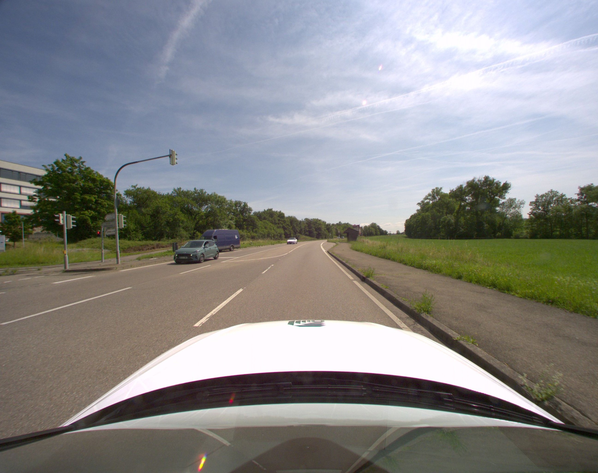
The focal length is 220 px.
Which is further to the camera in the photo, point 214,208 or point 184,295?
point 214,208

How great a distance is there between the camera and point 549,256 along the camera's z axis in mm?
14889

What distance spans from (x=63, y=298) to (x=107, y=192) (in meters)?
37.2

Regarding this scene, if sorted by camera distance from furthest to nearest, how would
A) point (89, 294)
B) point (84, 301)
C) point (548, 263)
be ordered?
point (548, 263) > point (89, 294) > point (84, 301)

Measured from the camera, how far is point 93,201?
101ft

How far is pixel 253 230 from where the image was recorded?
220ft

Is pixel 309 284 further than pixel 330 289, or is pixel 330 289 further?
pixel 309 284

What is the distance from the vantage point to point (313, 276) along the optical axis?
28.5 ft

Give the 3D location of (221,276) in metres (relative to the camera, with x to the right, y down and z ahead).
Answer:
(-3.35, 1.66, 9.16)

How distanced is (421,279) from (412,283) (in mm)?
721

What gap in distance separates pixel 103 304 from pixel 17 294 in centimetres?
419

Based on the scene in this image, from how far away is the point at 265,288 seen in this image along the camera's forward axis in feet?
22.5

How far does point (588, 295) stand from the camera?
3.84 m

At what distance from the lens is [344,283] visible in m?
7.16

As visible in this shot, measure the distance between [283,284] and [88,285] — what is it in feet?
22.5

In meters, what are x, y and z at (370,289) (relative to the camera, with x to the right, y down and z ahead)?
(1.89, 1.52, 6.28)

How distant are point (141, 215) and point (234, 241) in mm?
18886

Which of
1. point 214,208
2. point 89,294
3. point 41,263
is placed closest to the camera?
point 89,294

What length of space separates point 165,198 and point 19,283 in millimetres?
39859

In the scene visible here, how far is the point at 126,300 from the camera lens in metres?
5.62

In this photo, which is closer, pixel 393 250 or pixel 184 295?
pixel 184 295

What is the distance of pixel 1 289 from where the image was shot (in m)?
7.68

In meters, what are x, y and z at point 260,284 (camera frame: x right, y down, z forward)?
(-1.42, 1.59, 7.39)
